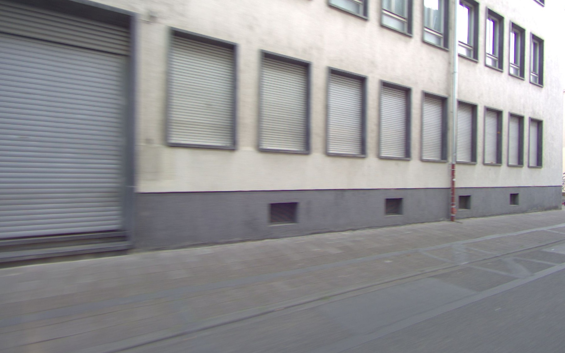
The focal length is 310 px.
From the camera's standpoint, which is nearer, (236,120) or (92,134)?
(92,134)

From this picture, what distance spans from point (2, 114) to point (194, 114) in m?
2.81

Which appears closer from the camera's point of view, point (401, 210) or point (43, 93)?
point (43, 93)

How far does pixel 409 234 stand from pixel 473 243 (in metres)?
1.44

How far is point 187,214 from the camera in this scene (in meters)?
5.63

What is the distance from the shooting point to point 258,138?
655cm

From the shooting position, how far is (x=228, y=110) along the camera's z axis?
6202 millimetres

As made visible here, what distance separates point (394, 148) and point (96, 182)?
293 inches

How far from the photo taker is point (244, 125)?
20.5ft

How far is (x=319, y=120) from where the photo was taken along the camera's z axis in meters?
7.18

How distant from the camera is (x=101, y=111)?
5.25 meters

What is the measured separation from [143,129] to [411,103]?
7.36 meters

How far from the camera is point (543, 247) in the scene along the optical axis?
7.03m

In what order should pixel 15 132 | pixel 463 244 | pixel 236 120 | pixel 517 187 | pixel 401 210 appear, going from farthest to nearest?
pixel 517 187 > pixel 401 210 > pixel 463 244 > pixel 236 120 > pixel 15 132

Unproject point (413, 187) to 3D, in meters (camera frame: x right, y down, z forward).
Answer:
(3.89, 0.31, 9.05)

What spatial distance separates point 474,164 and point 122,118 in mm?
11121

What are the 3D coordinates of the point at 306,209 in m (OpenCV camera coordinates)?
(0.55, 0.72, 6.99)

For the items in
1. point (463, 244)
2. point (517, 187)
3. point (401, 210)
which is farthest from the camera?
point (517, 187)

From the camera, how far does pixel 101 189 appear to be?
527 cm

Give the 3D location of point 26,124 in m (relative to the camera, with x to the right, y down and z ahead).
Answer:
(-3.96, -0.78, 4.75)

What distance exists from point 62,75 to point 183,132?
203 centimetres

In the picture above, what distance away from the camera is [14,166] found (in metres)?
4.70

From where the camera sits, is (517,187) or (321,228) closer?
(321,228)
